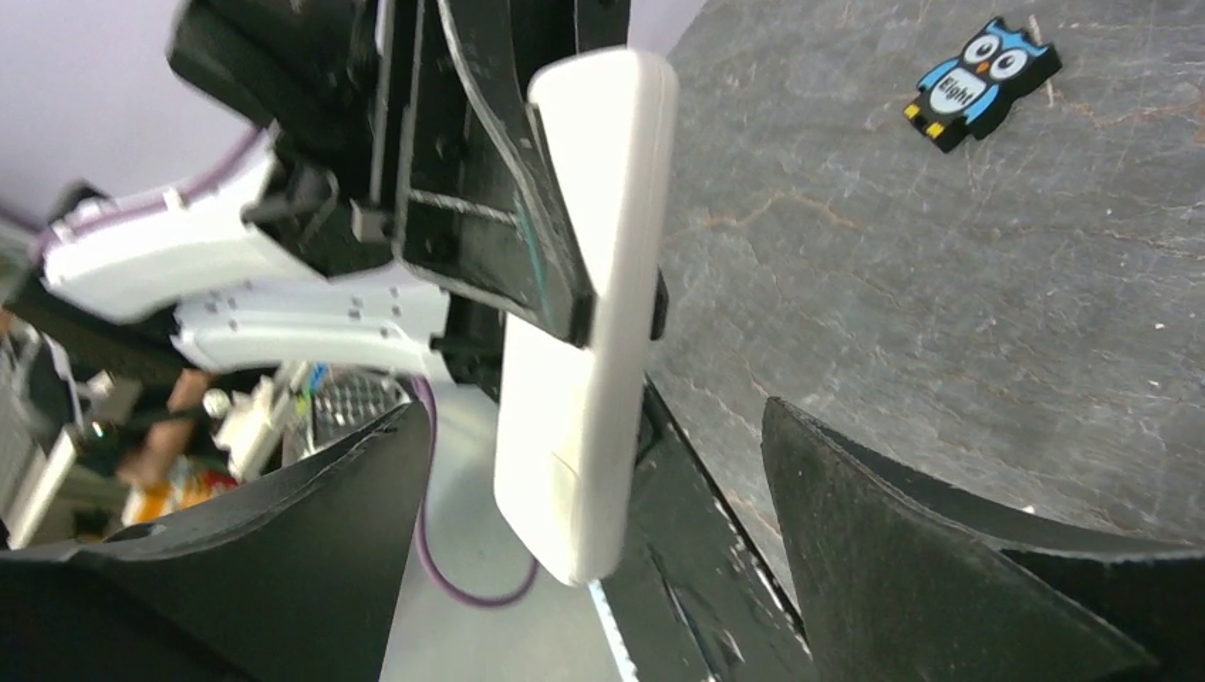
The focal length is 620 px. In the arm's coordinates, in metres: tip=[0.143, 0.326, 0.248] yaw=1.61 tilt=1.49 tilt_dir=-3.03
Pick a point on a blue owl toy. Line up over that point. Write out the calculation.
Blue owl toy: at (1002, 67)
Going straight down, the gripper lands at: (593, 413)
Error right in the picture ≈ 0.112 m
Error up in the picture ≈ 0.246 m
Picture right, in the arm's axes = (cos(yaw), sin(yaw)) = (cos(1.61), sin(1.61)) = (-0.039, 0.999)
Picture up, in the arm's axes = (-sin(yaw), cos(yaw)) = (-0.999, -0.039)
Move = error right * picture right + error up * picture up = 0.112 * (-0.039, 0.999) + 0.246 * (-0.999, -0.039) = (-0.250, 0.102) m
Target = tip + move = (0.143, 0.326) + (-0.250, 0.102) = (-0.107, 0.428) m
Distance to move = sqrt((-0.250)^2 + 0.102^2) = 0.270 m
Lined up before the move (within 0.02 m)? 0.270 >= 0.02, so no
